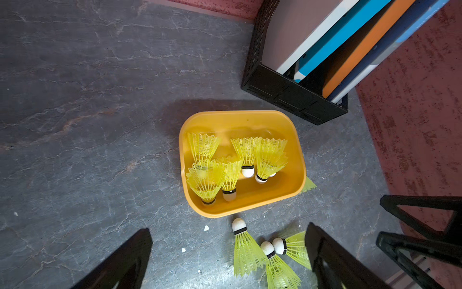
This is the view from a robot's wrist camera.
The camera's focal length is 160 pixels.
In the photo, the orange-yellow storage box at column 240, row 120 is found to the right of the gripper.
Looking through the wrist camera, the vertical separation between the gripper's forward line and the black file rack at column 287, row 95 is 0.9 centimeters up.
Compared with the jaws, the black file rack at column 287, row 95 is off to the right.
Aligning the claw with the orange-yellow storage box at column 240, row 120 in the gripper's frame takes 2.4 centimeters right and 2.3 centimeters down.
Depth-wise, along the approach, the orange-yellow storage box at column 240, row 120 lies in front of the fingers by 25.8 centimeters.
